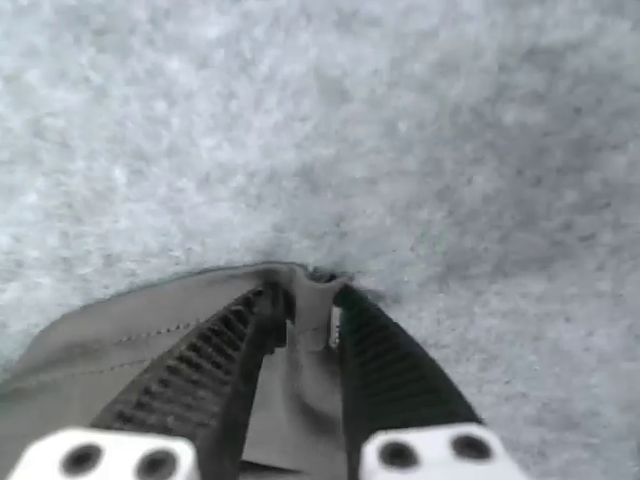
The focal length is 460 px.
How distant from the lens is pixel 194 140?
0.096 metres

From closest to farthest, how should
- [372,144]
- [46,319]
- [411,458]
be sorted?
1. [411,458]
2. [372,144]
3. [46,319]

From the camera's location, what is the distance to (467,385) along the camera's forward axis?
137 mm

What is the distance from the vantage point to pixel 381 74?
0.088 metres

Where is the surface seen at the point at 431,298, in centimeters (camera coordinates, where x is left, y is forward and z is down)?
(-2.9, 11.9, 1.5)

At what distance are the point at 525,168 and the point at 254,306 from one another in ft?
0.227

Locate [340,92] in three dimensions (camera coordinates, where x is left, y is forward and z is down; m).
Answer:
(-0.004, 0.090, -0.029)

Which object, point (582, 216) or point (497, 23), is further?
point (582, 216)

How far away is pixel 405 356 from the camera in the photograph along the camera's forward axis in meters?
0.100

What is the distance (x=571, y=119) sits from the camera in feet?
0.304

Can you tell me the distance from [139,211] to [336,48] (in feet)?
0.187

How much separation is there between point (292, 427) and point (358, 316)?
0.155ft

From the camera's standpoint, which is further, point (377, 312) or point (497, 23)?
point (377, 312)

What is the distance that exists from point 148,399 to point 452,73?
0.085 metres

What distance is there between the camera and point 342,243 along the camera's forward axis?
0.360ft

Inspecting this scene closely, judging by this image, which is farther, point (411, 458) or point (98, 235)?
point (98, 235)

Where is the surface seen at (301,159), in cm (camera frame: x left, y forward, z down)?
(0.4, 9.8, -1.7)

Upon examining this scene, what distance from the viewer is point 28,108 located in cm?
9.3

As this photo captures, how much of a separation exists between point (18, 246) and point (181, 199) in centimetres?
4.4

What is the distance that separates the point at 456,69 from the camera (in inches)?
3.44

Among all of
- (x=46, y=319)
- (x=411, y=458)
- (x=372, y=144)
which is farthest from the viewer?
(x=46, y=319)

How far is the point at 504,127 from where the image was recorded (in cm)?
9.3
